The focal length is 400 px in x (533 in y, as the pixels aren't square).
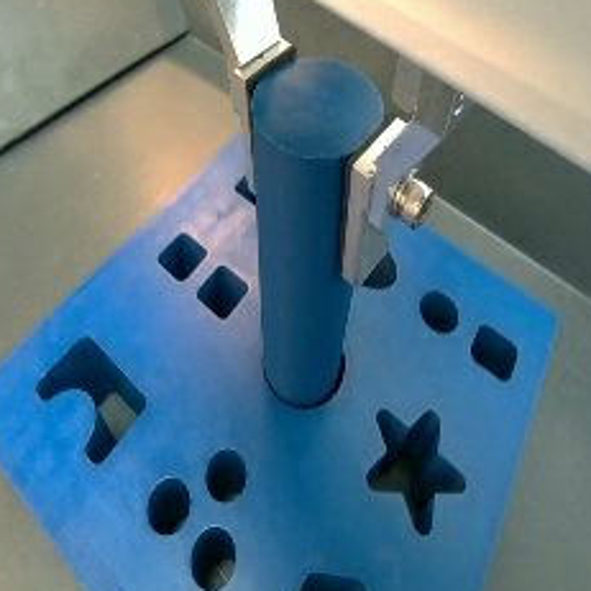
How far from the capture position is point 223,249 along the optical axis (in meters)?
0.244

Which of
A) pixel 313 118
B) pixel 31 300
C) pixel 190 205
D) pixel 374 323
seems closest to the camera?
pixel 313 118

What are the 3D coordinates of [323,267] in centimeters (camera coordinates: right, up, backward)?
(0.9, 0.7, -13.4)

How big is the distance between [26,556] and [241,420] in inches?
5.15

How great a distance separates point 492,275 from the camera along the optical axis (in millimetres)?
245

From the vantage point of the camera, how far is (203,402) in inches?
7.75

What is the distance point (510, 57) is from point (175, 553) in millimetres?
171

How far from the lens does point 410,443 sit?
0.720 ft

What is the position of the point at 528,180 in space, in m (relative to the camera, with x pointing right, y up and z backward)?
(0.176, 0.065, -0.301)

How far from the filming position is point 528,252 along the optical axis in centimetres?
32.2

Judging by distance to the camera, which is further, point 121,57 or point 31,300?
point 121,57

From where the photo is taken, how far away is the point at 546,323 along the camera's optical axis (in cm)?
23.0

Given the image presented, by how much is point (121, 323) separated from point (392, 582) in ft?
0.538

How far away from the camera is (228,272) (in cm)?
23.8

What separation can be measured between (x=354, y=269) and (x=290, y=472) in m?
0.089

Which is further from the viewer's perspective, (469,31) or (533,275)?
(533,275)

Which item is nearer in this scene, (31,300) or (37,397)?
(37,397)

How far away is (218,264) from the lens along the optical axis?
0.779ft

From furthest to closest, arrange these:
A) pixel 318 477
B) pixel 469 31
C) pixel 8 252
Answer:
pixel 8 252
pixel 318 477
pixel 469 31

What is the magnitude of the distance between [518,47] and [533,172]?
0.269 m

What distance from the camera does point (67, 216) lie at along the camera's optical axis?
0.328m

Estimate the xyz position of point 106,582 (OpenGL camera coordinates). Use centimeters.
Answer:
(-7.6, -8.7, -15.8)

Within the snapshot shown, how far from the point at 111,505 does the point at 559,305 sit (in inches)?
12.38
